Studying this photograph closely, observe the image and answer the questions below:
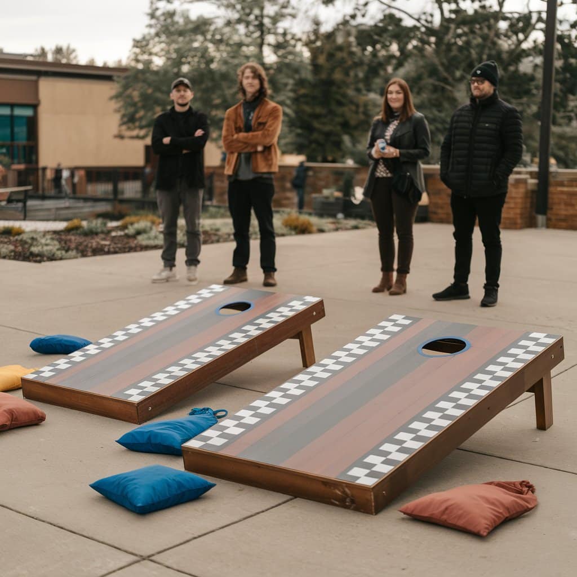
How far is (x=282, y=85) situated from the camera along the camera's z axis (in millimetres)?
36406

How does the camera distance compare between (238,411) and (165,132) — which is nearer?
(238,411)

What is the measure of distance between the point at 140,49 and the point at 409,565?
33.8 meters

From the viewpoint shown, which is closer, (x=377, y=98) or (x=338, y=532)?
(x=338, y=532)

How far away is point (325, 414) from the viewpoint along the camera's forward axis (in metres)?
4.25

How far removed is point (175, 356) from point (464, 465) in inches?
74.6

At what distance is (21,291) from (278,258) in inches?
154

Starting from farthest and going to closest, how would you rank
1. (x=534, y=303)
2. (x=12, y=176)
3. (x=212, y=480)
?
(x=12, y=176) → (x=534, y=303) → (x=212, y=480)

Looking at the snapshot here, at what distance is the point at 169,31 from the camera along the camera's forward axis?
34.3 meters

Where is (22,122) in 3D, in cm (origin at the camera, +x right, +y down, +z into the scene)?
(-1208, -754, 4234)

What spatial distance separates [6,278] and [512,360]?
702 cm

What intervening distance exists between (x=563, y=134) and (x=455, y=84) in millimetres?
3793

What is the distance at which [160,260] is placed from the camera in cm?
1193

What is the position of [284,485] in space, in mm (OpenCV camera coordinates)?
(-18, 819, 3863)

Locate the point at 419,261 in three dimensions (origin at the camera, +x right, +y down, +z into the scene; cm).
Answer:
(167, -34, 1184)

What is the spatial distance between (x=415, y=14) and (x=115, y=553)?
97.3ft

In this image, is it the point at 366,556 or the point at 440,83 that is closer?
the point at 366,556

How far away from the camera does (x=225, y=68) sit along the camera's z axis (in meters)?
33.1

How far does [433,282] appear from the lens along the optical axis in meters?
10.0

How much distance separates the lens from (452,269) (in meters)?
11.1

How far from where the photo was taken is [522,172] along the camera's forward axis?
58.2 ft

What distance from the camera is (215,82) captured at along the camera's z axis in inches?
1332

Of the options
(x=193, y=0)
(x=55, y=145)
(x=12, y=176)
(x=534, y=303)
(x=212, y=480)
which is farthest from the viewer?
(x=55, y=145)
